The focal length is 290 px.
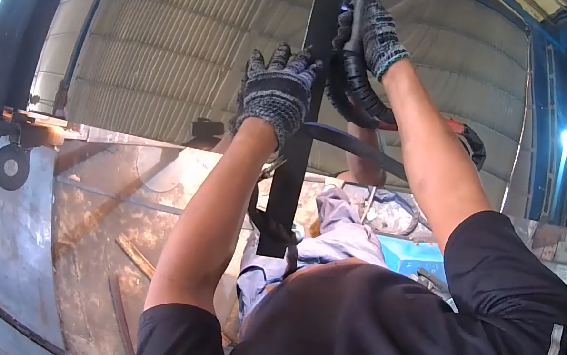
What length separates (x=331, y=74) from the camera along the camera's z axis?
1.835 ft

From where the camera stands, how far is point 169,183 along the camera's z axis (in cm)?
141.3

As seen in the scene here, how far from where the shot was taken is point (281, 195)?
1.668 ft

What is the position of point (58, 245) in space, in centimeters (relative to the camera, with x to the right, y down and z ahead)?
(-146.4, 46.8, 144.2)

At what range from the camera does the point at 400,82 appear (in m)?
0.389

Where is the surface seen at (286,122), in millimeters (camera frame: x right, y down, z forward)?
(4, -76, 402)

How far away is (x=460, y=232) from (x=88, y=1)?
96.2 centimetres

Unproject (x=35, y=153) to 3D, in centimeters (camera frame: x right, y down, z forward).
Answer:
(-157.0, -11.6, 134.3)

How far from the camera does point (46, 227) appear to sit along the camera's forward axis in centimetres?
139.9

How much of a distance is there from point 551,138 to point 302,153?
1968 mm

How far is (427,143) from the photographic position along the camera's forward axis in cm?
35.9

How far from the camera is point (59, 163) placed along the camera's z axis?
1395 mm

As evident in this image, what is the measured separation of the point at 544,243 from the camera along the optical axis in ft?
5.260

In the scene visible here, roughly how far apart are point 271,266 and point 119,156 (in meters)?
1.178

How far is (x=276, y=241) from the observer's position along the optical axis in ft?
1.742

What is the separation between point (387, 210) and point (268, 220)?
111.7cm
